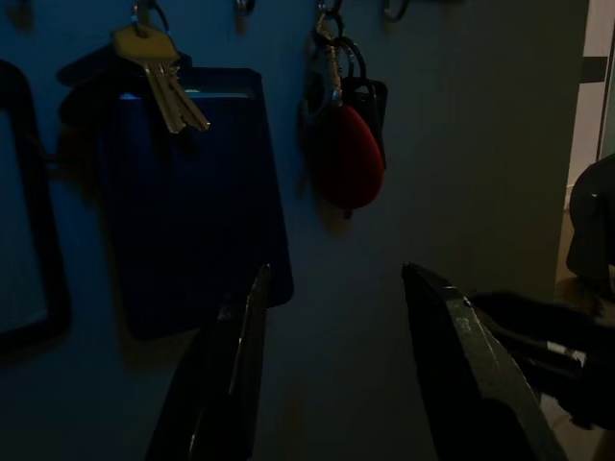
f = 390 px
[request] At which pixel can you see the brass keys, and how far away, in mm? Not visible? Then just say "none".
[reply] column 162, row 83, 134 millimetres
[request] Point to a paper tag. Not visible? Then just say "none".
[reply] none
